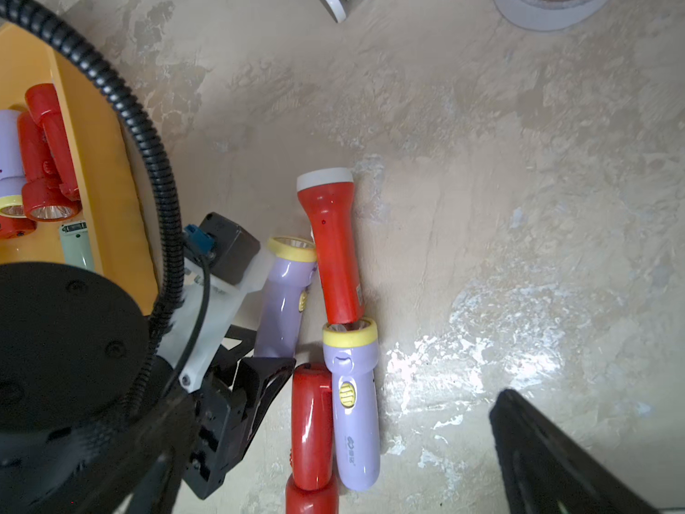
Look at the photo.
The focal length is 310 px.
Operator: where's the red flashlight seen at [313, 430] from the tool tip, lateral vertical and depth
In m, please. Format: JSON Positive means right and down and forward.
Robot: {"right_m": -0.028, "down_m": 0.167, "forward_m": 0.104}
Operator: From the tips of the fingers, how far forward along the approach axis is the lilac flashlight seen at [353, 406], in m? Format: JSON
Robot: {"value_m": 0.099}
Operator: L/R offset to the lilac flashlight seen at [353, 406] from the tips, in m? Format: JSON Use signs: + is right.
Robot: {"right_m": 0.006}
